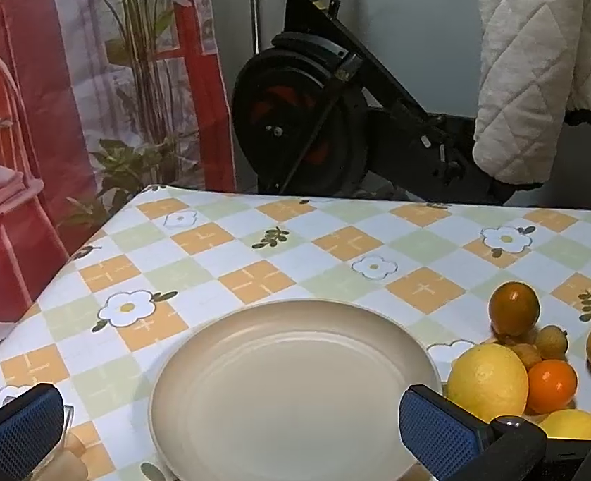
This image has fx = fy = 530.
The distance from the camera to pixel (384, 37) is one thousand four hundred seventy-six millimetres.
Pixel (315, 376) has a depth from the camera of three hundred seventy-eight millimetres.
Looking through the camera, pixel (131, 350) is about four hundred twenty millimetres away.
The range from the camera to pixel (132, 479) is three hundred seven millimetres.
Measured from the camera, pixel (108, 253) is five hundred sixty-two millimetres away.
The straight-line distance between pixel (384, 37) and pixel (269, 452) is one thousand four hundred three millimetres.
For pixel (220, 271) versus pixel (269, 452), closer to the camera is pixel (269, 452).
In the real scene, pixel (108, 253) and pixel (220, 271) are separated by one hundred forty-two millimetres, point to point.
